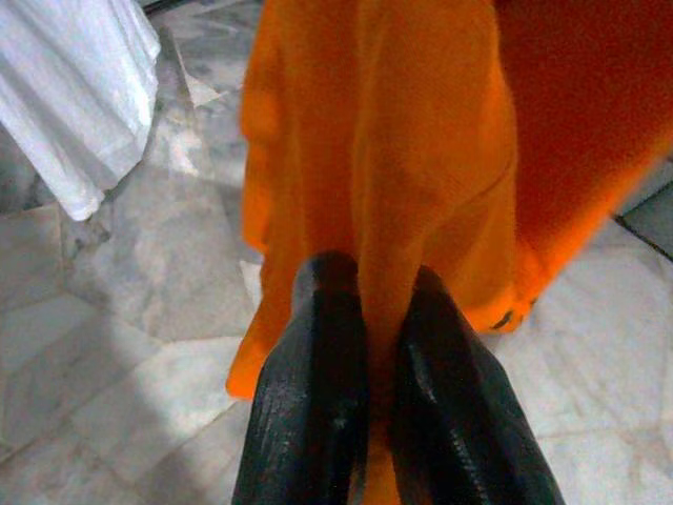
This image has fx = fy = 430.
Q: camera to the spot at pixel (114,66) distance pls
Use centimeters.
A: It's about 73.8 cm away.
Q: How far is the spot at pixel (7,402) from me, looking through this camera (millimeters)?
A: Its depth is about 655 mm.
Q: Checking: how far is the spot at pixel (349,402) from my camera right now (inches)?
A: Close to 2.2 in.
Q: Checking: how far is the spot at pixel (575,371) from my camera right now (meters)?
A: Roughly 0.744 m from the viewpoint.
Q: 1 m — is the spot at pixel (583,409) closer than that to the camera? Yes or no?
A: Yes.
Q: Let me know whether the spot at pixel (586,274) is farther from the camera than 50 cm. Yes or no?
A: Yes.
